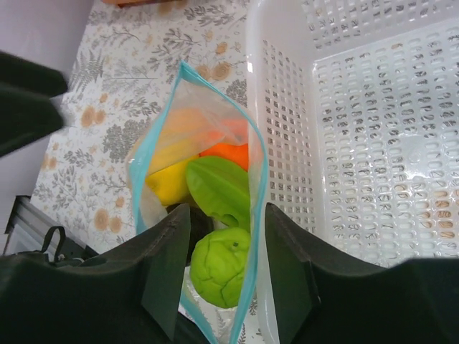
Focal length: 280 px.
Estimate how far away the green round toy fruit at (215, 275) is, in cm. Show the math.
Actual span ≈ 6.5 cm
Endpoints: (211, 303), (224, 228)
Span in the image = √((224 - 211)² + (303 - 228)²) = 76 px
Distance = focal length · actual span / span in the image = 280 · 6.5 / 76 = 23.9 cm
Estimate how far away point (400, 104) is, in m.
0.291
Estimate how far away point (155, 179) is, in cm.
28.2
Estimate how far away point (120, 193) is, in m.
0.490
